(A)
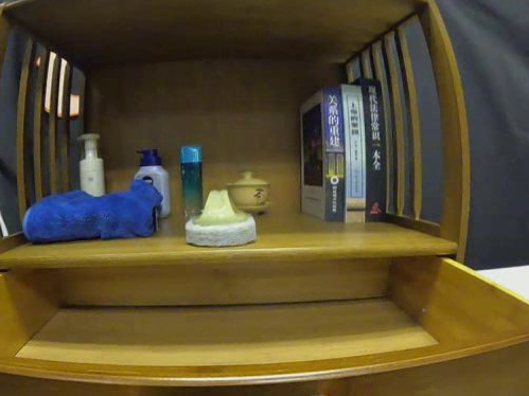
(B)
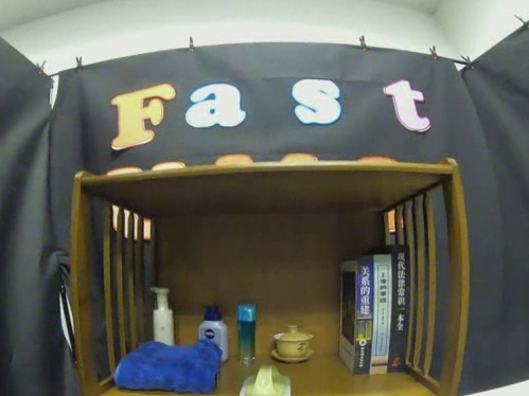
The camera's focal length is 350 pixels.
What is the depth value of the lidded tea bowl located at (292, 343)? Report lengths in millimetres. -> Looks like 671 mm.
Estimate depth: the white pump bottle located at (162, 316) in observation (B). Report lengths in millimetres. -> It's roughly 688 mm from the lens.
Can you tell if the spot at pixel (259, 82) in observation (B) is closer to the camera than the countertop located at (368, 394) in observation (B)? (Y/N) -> N
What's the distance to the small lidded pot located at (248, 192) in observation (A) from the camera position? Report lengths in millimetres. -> Roughly 627 mm from the viewpoint.
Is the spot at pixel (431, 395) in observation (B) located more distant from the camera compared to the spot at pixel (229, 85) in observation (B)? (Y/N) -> N
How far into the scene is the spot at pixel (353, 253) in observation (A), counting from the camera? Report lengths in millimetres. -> Somewhere near 354 mm.
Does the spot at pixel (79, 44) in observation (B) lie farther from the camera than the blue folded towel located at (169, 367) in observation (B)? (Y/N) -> Y
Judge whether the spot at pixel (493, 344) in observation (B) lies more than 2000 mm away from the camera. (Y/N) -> N
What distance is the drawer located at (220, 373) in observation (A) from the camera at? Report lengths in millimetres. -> Estimated at 133 mm.
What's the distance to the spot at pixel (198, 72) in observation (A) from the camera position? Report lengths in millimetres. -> Roughly 693 mm from the viewpoint.
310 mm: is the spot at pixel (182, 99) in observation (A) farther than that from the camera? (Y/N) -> Y
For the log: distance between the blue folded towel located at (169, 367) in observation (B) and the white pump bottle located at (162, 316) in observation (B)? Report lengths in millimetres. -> Best guess: 225 mm.
